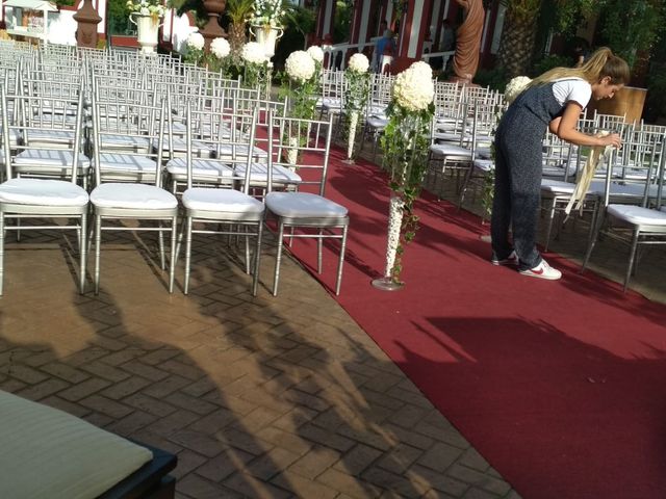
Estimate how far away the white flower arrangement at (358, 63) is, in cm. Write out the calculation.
Edges: (359, 52), (359, 74)
True size ≈ 30.5 cm
Size in the image = 74 - 52 = 22 px
Focal length ≈ 760 px
Distance from the camera = focal length × true size / size in the image = 760 × 30.5 / 22 = 1053.6 cm
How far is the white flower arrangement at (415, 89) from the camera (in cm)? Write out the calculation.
Edges: (414, 61), (414, 111)
True size ≈ 33.2 cm
Size in the image = 111 - 61 = 50 px
Distance from the camera = focal length × true size / size in the image = 760 × 33.2 / 50 = 504.6 cm
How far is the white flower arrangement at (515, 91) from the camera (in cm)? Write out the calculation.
Edges: (504, 100), (528, 76)
True size ≈ 31.7 cm
Size in the image = √((528 - 504)² + (100 - 76)²) = 34 px
Distance from the camera = focal length × true size / size in the image = 760 × 31.7 / 34 = 708.6 cm
